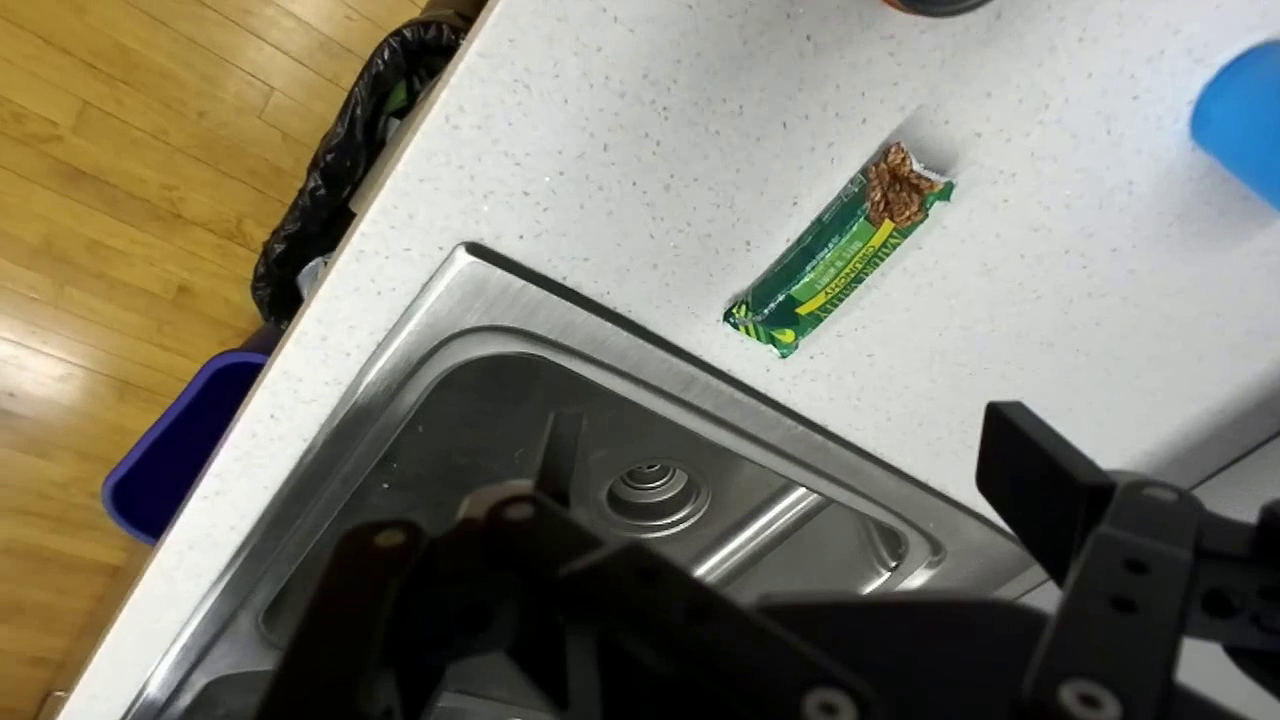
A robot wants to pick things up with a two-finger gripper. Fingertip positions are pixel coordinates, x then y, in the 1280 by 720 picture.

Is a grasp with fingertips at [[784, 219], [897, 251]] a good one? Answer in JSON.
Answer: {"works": true}

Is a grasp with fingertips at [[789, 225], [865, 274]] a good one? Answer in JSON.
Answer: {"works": true}

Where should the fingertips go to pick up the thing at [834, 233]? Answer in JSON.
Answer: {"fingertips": [[760, 234], [898, 259]]}

